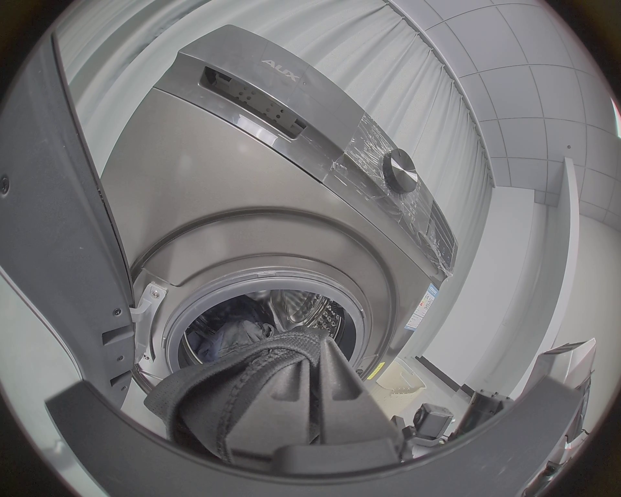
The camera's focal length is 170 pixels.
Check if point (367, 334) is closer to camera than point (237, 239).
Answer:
No.
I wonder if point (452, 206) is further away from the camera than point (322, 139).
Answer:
Yes.
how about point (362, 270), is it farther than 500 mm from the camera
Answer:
No.
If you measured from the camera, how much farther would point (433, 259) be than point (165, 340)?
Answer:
128 mm.
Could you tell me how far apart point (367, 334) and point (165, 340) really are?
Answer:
315 mm.
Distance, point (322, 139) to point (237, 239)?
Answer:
136 mm.
